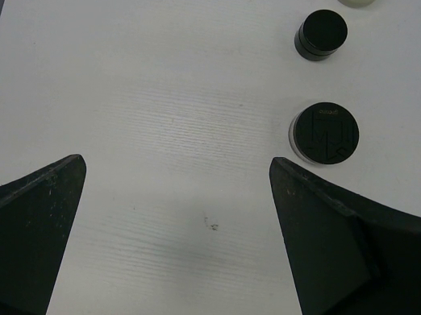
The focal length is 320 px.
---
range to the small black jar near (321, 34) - 313 millimeters
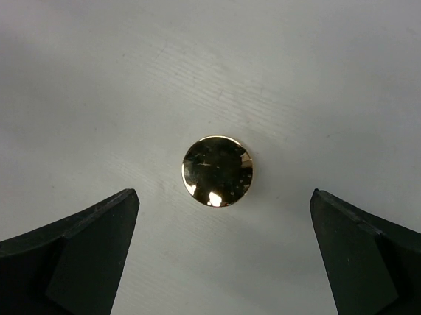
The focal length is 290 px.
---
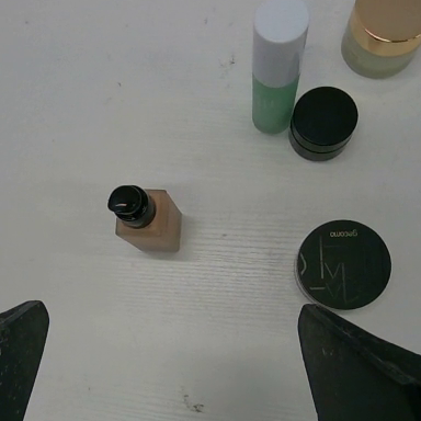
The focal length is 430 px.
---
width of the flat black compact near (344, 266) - 62 millimeters
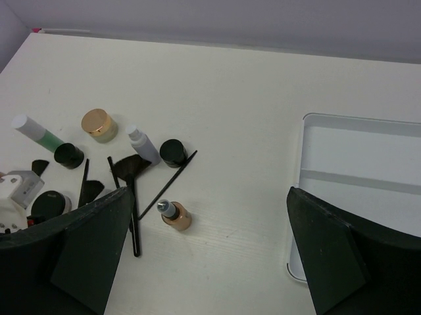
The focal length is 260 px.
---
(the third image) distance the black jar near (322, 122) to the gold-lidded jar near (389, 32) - 72 millimeters
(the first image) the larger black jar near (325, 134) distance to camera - 303 millimeters
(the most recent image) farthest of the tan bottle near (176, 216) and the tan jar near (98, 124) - the tan jar
